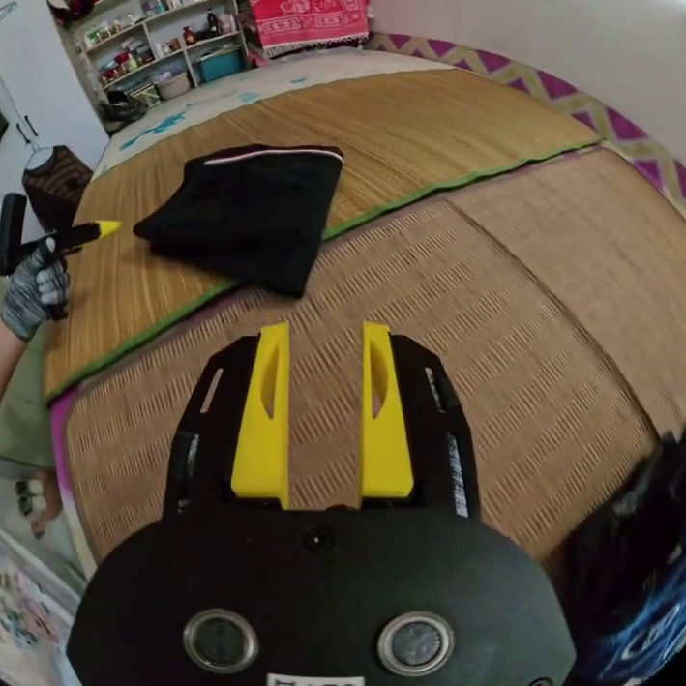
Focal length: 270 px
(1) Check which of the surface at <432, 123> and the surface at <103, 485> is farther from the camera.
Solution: the surface at <432, 123>
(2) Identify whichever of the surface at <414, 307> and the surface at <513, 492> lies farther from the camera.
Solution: the surface at <414, 307>
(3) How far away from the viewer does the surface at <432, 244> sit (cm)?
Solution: 29.1 centimetres
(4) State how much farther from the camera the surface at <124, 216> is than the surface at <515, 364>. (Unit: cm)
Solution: 16.6 centimetres
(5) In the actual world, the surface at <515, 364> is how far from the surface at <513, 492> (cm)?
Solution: 11.1 centimetres
